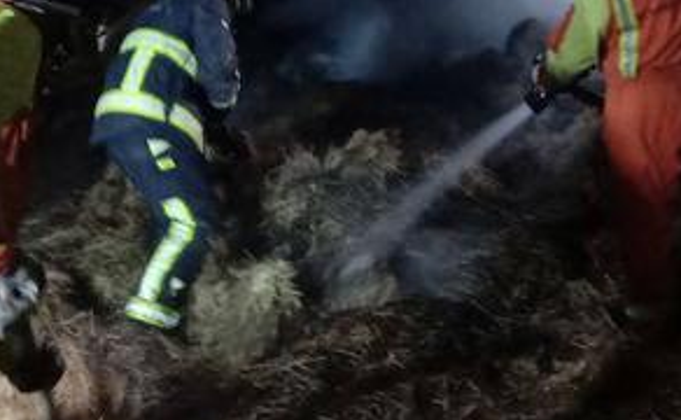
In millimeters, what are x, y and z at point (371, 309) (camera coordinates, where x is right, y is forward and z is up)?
(145, 4317, -468)

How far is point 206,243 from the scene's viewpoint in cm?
424

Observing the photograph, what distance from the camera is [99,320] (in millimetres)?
4158

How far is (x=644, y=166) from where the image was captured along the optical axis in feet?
13.0

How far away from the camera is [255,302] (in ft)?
14.2

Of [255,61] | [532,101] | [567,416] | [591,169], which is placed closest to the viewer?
[567,416]

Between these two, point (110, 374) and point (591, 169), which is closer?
point (110, 374)

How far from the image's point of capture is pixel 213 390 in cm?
383

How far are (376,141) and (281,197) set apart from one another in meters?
0.74

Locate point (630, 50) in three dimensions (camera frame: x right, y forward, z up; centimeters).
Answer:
(123, 391, 68)

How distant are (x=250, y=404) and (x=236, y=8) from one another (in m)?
1.99

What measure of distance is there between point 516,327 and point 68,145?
3.30 m

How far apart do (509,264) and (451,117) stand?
192cm

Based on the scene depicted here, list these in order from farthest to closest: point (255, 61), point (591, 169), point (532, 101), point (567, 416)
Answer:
point (255, 61)
point (591, 169)
point (532, 101)
point (567, 416)

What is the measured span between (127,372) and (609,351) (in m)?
2.10

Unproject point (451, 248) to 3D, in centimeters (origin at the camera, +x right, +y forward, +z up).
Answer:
(58, 484, -20)

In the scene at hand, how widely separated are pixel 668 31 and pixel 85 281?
9.71 ft

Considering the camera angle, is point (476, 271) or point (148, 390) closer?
point (148, 390)

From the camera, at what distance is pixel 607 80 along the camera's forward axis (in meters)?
4.06

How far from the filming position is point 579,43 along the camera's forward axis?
4097mm

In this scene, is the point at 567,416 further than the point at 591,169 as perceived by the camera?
No

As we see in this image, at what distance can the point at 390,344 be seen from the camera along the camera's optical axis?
4.09 meters

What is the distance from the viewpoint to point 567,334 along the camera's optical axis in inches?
165
